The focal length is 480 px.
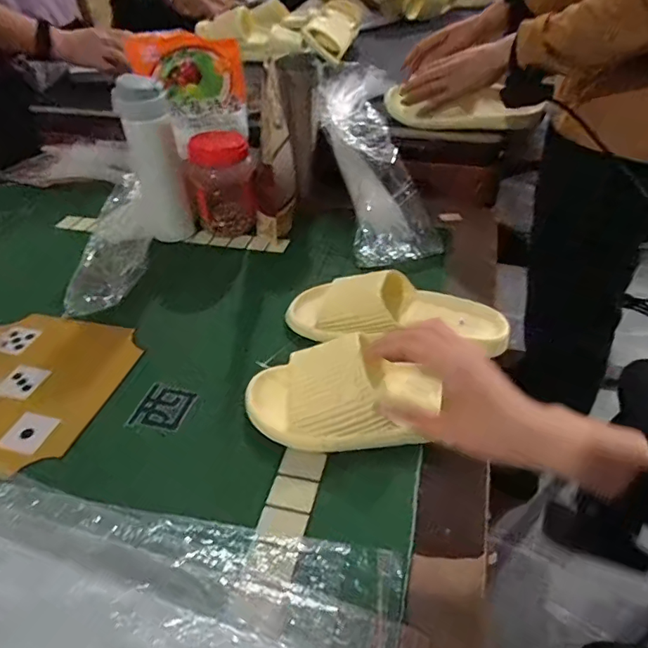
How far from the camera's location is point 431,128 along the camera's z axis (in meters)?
0.818

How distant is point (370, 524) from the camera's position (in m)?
0.391

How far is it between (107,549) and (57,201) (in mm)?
718

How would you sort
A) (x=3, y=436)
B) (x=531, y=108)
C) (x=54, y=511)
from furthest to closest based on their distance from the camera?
(x=531, y=108)
(x=3, y=436)
(x=54, y=511)

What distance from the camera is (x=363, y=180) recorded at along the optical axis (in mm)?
768

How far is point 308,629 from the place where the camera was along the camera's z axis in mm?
320

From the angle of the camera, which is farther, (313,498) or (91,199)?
(91,199)

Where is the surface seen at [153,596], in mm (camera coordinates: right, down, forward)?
(-121, 193, 341)

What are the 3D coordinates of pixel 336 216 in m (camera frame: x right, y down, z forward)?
(0.020, -0.173, 0.774)

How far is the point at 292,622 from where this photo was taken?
323 millimetres

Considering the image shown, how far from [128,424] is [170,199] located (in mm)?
390

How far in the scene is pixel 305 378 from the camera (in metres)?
0.459

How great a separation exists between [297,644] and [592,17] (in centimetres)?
71.9

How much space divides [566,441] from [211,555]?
0.858 feet

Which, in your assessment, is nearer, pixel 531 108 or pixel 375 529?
pixel 375 529

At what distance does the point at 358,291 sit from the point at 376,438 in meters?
0.189

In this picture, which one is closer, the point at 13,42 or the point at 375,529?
the point at 375,529

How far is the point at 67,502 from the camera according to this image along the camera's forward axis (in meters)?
0.391

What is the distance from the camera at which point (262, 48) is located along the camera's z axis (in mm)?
1194

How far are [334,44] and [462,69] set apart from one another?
0.469 m

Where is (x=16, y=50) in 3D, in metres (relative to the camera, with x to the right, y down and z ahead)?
(-0.626, -0.557, 0.978)

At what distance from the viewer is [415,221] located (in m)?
0.763

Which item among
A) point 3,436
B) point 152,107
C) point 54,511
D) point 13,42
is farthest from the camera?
point 13,42
